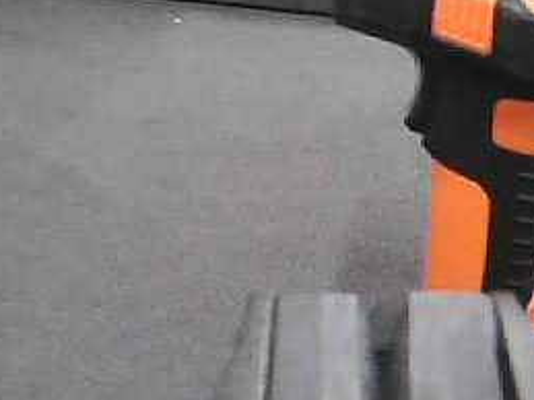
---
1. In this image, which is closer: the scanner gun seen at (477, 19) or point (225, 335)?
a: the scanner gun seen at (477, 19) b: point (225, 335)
a
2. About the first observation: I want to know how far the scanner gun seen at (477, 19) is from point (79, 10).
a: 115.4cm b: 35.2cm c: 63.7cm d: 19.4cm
c
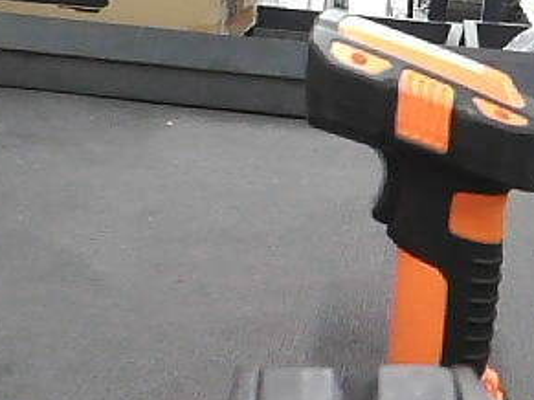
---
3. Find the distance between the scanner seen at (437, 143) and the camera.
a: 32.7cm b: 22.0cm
a
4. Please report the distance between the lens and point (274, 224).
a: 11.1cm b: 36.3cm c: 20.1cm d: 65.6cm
d
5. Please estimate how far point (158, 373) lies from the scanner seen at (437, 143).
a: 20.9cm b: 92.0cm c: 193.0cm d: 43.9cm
a
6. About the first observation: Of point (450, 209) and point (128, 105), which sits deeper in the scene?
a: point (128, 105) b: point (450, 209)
a
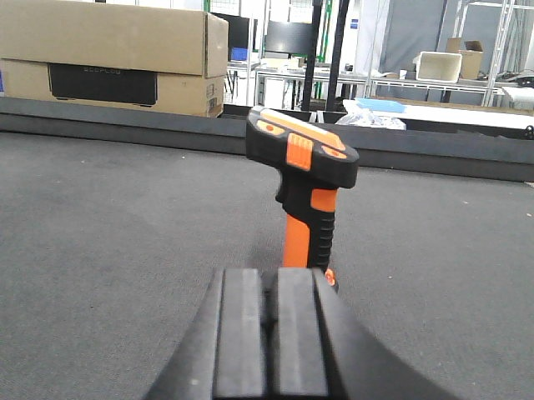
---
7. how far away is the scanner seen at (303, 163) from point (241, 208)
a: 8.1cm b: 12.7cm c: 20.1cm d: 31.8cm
d
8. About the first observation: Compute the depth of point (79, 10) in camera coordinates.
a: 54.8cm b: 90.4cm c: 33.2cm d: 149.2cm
b
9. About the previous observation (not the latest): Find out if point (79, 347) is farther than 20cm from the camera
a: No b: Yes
b
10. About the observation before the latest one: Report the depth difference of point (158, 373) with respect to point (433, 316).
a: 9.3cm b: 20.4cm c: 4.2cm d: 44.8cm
a
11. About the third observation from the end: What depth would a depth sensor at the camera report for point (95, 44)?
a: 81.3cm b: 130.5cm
a
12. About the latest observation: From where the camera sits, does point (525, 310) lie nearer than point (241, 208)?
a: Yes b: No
a
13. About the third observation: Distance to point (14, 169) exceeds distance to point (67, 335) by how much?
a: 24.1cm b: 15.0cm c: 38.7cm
c
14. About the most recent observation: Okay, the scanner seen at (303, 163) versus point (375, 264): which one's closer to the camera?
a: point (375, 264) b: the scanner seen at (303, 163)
b
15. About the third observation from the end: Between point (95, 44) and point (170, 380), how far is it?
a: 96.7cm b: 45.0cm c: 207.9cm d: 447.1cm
b
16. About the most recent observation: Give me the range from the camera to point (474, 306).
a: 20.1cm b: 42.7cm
b
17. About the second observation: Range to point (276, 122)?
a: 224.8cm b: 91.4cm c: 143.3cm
b
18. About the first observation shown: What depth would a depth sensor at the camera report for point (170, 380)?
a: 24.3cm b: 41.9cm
b
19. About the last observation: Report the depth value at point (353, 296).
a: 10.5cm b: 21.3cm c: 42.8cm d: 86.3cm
c
